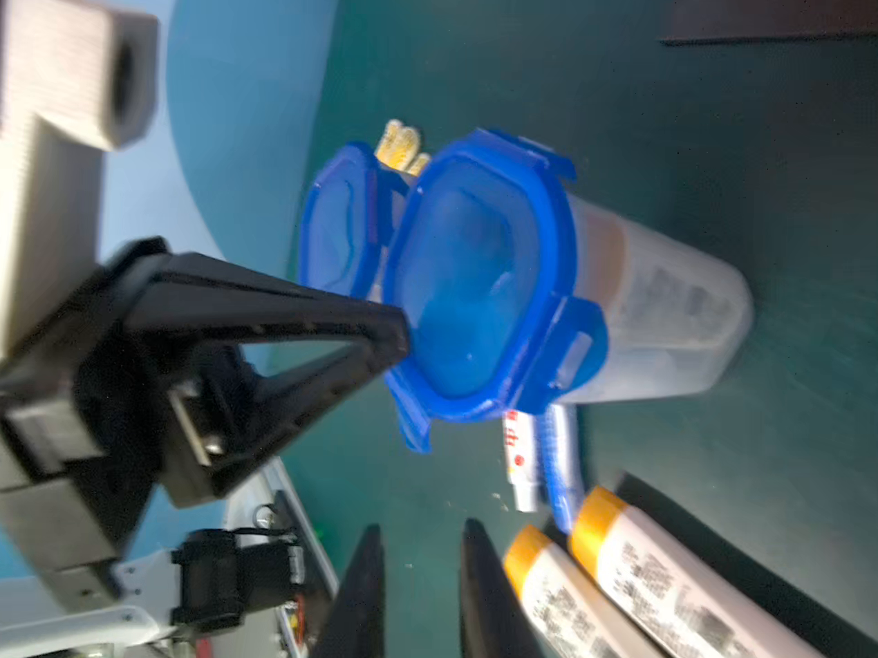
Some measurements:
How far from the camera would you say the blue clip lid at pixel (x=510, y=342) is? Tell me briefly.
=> Roughly 13.1 centimetres from the viewpoint.
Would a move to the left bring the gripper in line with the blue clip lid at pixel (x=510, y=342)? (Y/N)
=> N
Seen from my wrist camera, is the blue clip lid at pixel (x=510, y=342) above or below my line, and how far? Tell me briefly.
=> Should be 1.8 centimetres up.
